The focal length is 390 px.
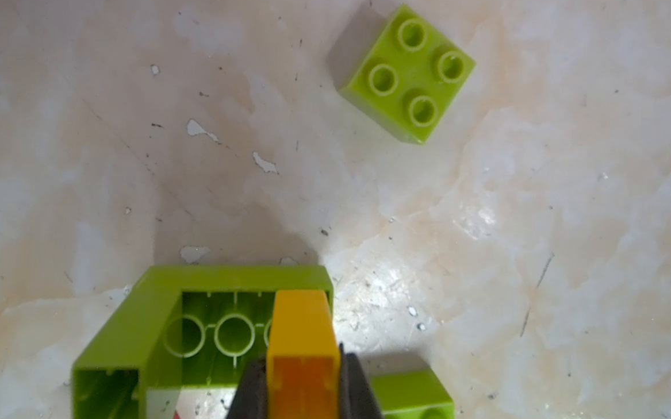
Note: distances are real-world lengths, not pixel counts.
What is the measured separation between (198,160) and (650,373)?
20.7 cm

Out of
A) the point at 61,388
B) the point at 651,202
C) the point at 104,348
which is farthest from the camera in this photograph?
the point at 651,202

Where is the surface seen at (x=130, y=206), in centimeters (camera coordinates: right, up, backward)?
(-7.6, 0.1, -13.7)

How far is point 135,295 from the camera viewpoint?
0.114m

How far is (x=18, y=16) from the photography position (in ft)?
0.387

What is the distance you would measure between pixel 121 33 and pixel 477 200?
147mm

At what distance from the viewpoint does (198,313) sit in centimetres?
12.5

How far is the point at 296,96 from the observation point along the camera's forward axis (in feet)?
0.460

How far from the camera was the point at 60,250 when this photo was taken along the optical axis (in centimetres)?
13.5

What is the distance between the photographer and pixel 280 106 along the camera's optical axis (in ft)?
0.458

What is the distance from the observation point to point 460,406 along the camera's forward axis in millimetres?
176

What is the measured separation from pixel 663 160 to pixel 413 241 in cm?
10.9

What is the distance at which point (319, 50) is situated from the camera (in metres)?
0.139

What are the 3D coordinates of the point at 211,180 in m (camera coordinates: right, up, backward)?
(-0.047, 0.011, -0.140)

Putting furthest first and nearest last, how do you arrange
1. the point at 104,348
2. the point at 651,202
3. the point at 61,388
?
1. the point at 651,202
2. the point at 61,388
3. the point at 104,348

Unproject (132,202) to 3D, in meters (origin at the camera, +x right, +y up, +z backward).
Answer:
(-0.075, 0.003, -0.137)

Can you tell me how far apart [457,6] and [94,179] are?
0.148 metres

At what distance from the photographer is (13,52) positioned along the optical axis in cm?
12.0

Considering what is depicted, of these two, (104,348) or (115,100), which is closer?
(104,348)

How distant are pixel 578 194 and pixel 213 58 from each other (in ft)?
0.501

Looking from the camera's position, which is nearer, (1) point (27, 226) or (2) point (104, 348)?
(2) point (104, 348)

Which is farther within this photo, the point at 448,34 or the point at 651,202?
the point at 651,202

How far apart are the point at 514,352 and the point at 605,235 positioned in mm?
58
